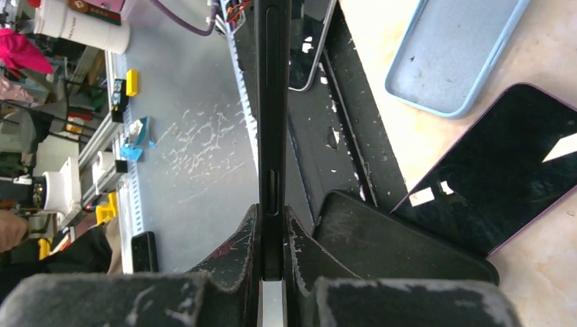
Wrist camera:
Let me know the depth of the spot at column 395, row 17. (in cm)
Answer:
About 28.7 centimeters
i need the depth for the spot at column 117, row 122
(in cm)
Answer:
About 68.1 centimeters
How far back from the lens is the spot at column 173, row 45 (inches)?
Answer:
About 22.3 inches
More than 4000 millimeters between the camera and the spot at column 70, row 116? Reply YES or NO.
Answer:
NO
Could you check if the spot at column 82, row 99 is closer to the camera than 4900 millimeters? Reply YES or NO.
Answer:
YES
